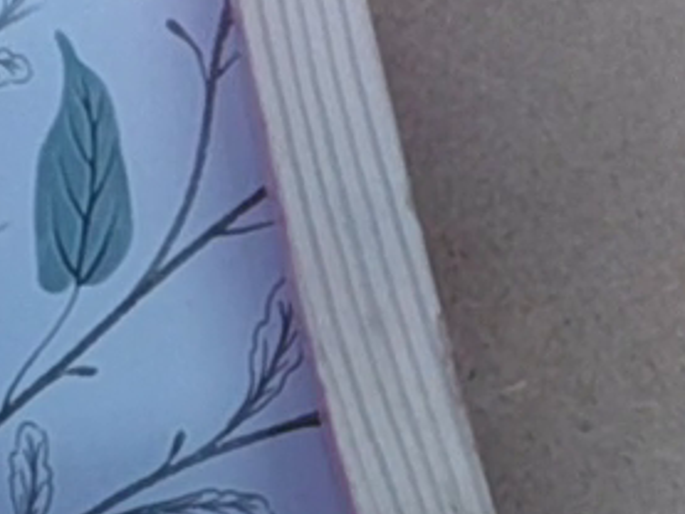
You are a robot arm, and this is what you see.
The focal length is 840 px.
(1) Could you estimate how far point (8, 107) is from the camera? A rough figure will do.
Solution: 11 centimeters
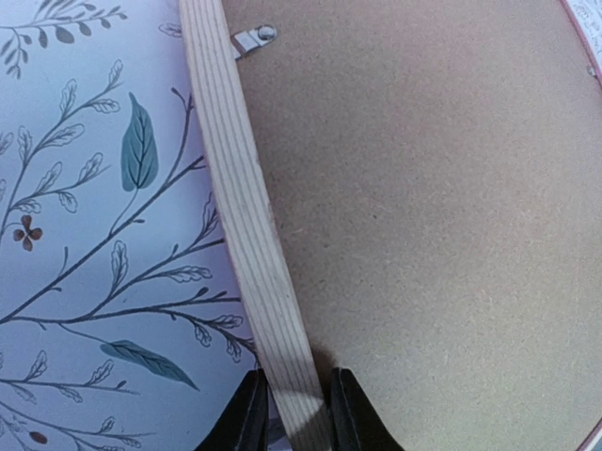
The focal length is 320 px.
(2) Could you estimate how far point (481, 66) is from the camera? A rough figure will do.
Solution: 13 centimeters
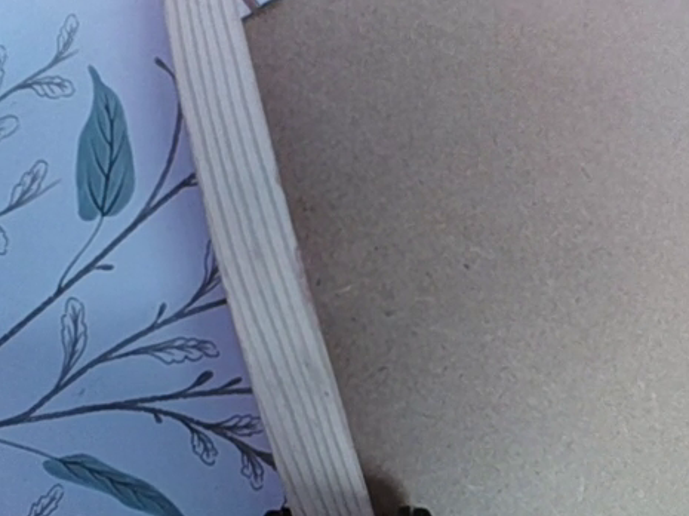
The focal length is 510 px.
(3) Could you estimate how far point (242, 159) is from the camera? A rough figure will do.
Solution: 9 centimeters
